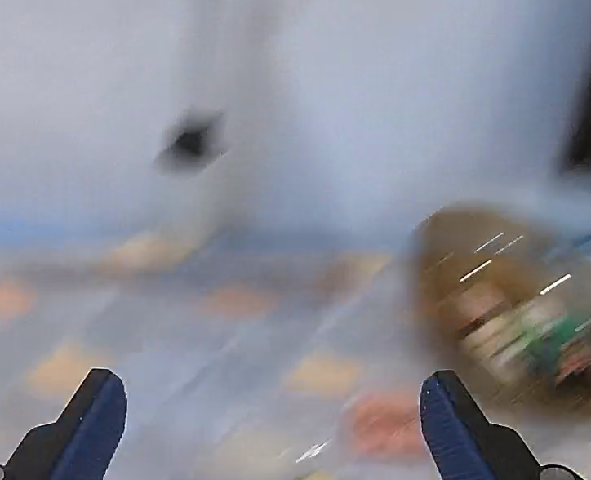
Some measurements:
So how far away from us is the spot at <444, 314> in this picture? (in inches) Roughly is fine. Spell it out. fourteen inches
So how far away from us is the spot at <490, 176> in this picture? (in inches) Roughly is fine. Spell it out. twenty-one inches
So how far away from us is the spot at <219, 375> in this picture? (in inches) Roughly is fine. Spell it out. thirteen inches
